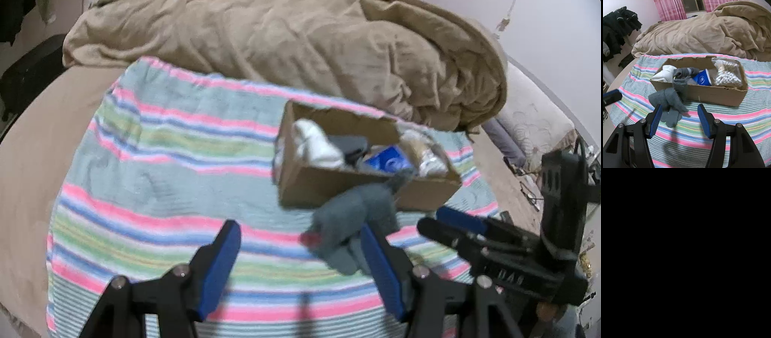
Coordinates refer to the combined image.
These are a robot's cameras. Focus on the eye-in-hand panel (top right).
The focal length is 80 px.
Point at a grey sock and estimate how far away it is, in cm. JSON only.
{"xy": [684, 72], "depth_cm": 21.8}
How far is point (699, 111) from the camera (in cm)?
10.4
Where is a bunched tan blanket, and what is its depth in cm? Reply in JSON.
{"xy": [706, 32], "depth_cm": 29.7}
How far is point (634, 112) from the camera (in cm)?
22.5
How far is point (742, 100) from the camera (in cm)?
14.1
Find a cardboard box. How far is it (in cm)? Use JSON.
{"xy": [717, 95], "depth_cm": 15.9}
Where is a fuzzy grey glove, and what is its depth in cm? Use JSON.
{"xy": [670, 103], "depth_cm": 18.0}
